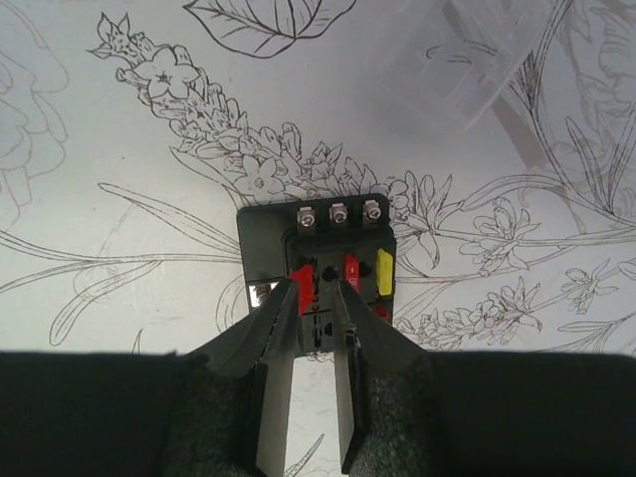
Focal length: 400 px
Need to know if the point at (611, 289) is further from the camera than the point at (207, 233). yes
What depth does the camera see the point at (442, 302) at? About 8.7 inches.
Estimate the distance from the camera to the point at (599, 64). I'd say 7.2 inches.
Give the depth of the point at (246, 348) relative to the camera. Around 3.2 inches.
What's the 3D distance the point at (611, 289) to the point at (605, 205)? Straight line: 2.5 inches.
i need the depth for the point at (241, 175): It's about 6.7 inches away.
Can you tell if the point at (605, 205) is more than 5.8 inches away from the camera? yes
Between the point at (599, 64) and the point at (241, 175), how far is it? I'd say 6.9 inches.
